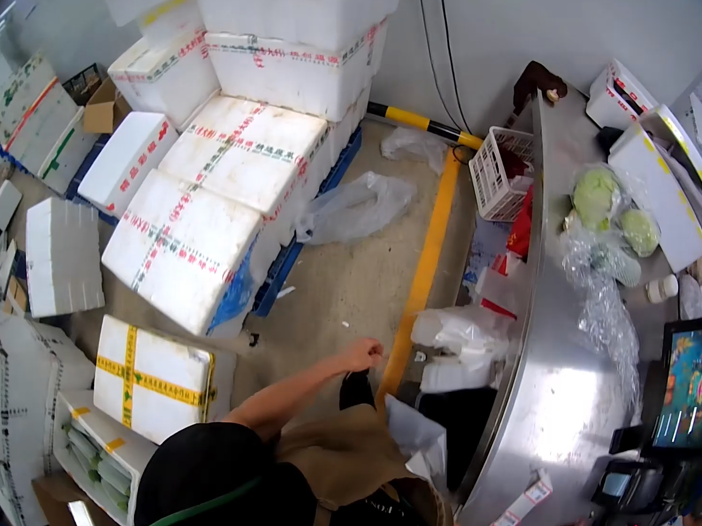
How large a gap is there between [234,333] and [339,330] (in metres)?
0.474

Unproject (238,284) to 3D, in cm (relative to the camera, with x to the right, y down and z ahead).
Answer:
(-36.8, 7.1, 91.2)

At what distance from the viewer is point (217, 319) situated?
0.879 meters

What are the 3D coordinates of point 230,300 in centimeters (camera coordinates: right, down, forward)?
(-39.0, 12.3, 89.6)

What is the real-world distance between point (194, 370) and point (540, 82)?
166.4 cm

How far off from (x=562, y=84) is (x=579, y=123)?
0.182m

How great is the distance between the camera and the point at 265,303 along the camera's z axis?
1.235 metres

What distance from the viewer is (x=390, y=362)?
1.282 meters

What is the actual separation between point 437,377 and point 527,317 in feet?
1.106

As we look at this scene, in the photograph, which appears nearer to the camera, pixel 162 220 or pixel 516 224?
pixel 162 220

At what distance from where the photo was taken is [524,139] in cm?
118.0

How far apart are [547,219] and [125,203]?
144.2cm

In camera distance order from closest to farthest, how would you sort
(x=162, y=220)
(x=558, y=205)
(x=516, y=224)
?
(x=558, y=205) < (x=162, y=220) < (x=516, y=224)

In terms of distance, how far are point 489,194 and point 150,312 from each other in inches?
67.51

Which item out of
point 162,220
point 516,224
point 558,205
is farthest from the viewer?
point 516,224

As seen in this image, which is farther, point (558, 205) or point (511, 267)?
point (511, 267)

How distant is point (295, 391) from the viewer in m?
0.434

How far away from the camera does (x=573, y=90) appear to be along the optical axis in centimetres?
82.6

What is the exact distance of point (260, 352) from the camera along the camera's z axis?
4.187 ft

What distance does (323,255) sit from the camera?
144.8 centimetres

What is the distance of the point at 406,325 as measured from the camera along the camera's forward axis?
130.8cm

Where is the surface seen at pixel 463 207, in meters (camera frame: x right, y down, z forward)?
(0.608, -0.302, 1.490)
